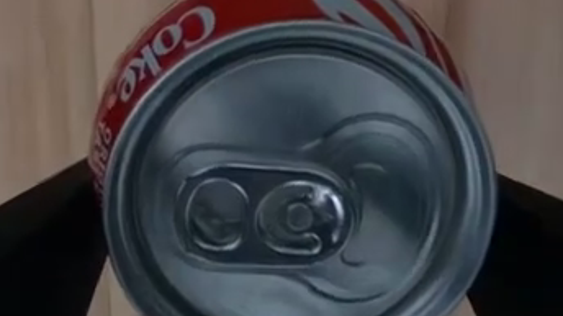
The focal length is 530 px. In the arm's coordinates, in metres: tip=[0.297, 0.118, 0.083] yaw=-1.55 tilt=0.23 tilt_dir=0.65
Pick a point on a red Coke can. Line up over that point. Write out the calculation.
Red Coke can: at (297, 176)
Spot straight below the gripper: (281, 182)
Gap right in the image ≈ 0.003 m
Gap up in the image ≈ 0.012 m
Image right, in the arm's axes = (cos(yaw), sin(yaw)) = (cos(-1.55), sin(-1.55)) = (0.021, -1.000)
Image up, in the arm's axes = (-sin(yaw), cos(yaw)) = (1.000, 0.021)
Move = gap right * image right + gap up * image up = 0.003 * (0.021, -1.000) + 0.012 * (1.000, 0.021) = (0.012, -0.003) m
Goal = tip + move = (0.297, 0.118) + (0.012, -0.003) = (0.309, 0.115) m
Distance to move = sqrt(0.012^2 + (-0.003)^2) = 0.012 m
Lined up before the move (within 0.02 m)? 0.012 < 0.02, so yes
